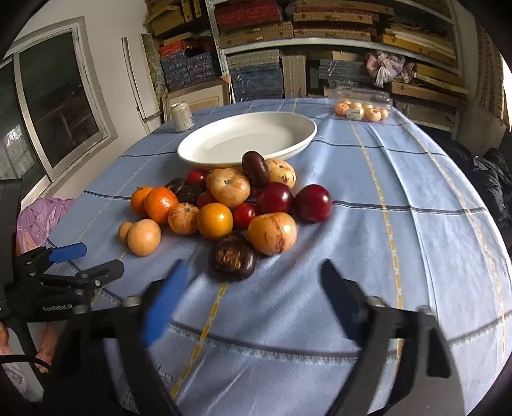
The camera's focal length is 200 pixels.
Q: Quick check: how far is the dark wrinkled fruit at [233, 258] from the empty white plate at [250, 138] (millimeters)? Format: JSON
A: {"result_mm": 291}
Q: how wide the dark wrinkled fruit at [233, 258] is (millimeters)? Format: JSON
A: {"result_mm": 37}
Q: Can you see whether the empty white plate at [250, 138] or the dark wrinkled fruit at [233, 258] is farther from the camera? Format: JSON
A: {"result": "empty white plate"}
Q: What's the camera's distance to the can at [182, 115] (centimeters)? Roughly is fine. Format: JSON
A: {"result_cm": 52}
